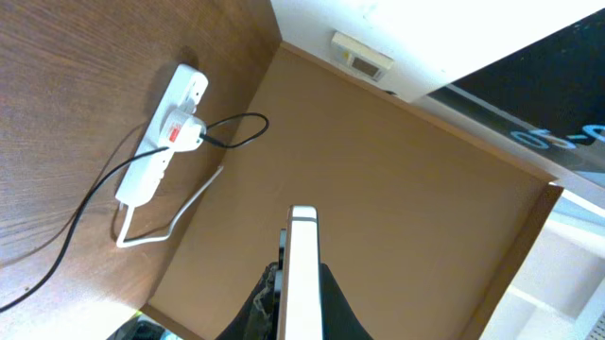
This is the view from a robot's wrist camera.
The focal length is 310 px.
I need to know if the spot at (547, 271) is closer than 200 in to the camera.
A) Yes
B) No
A
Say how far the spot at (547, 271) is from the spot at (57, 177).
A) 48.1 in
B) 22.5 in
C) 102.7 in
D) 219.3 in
C
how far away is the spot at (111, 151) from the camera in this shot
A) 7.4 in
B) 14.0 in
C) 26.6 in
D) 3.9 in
B
